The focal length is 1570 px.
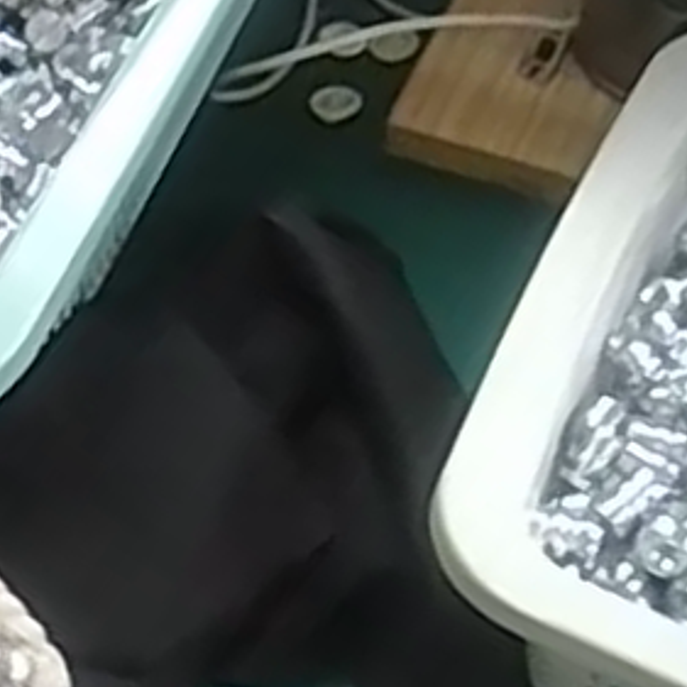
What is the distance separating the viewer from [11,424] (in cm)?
45.4

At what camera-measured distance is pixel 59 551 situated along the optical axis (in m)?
0.45

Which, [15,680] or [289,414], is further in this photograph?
[289,414]

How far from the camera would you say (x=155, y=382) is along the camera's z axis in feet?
1.50

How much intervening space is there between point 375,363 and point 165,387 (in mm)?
62

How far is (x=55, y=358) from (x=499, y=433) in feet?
0.47

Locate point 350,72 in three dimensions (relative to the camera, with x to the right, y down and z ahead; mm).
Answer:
(3, -107, 616)

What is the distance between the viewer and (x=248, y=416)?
454mm

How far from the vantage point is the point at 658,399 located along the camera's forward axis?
0.44 m

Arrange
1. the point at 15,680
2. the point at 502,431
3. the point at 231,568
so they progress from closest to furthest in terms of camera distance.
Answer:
the point at 15,680 < the point at 502,431 < the point at 231,568

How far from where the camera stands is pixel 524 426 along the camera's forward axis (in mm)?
396

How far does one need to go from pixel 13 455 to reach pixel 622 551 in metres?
0.17

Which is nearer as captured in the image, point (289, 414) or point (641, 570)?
point (641, 570)

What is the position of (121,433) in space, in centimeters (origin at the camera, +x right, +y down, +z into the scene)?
(-6.5, 2.6, 45.6)

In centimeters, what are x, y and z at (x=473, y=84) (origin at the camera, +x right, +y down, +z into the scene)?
(4.8, -9.7, 58.8)

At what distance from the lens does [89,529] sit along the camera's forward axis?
452mm

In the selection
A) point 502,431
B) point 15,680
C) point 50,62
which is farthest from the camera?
point 50,62

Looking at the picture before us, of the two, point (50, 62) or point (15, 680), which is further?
point (50, 62)

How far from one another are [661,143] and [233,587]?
18.2 centimetres

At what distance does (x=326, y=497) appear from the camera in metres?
0.45

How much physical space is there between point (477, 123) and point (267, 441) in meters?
0.18

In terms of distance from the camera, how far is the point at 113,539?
45.1 centimetres

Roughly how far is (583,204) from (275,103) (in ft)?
0.59
